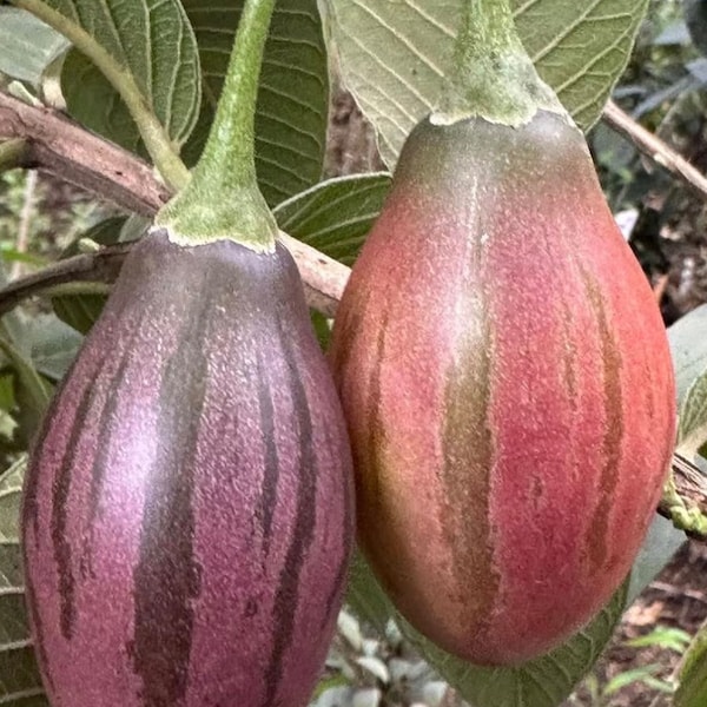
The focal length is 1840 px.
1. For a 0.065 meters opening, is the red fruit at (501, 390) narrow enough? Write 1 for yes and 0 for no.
1
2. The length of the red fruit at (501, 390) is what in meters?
0.060 meters
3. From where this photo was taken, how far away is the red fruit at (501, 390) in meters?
0.200 meters
